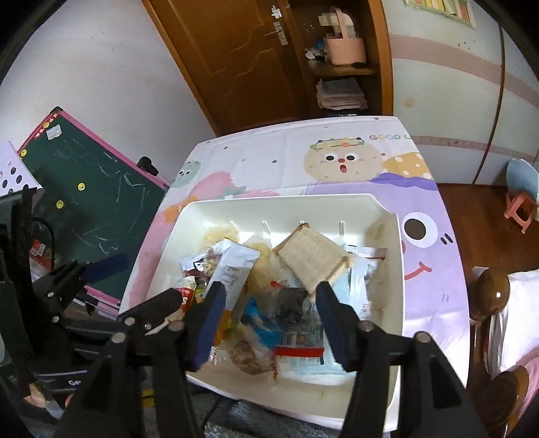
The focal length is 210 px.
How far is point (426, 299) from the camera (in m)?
0.21
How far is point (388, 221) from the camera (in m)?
0.22
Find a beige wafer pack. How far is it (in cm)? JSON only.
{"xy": [313, 259], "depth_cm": 22.0}
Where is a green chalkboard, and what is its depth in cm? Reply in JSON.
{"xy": [98, 199], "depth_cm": 52.1}
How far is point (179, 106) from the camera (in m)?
1.18
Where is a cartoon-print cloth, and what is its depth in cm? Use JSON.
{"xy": [421, 189], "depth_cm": 29.8}
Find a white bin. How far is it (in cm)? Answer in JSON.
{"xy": [384, 231], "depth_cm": 24.1}
